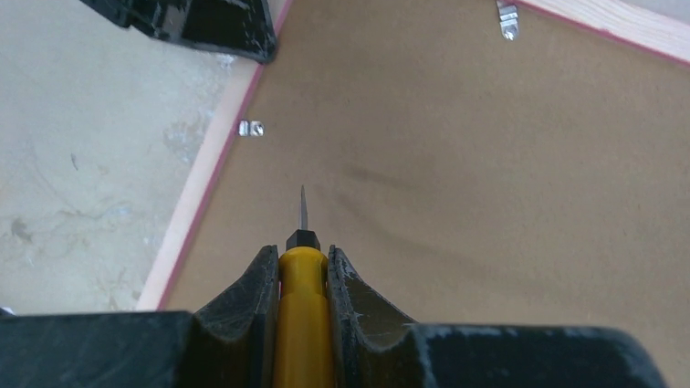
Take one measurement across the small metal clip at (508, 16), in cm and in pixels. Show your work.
Physical size ≈ 1.9 cm
Opposite edges: (505, 0), (512, 39)
Size in the image = √((512 - 505)² + (39 - 0)²) = 40 px
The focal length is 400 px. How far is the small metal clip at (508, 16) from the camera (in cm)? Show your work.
Depth = focal length · physical size / size in the image = 400 · 1.9 / 40 = 19.0 cm
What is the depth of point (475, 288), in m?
0.208
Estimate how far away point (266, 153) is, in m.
0.235
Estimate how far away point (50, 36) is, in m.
0.284
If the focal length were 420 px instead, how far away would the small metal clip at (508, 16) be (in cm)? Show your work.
Depth = focal length · physical size / size in the image = 420 · 1.9 / 40 = 19.9 cm
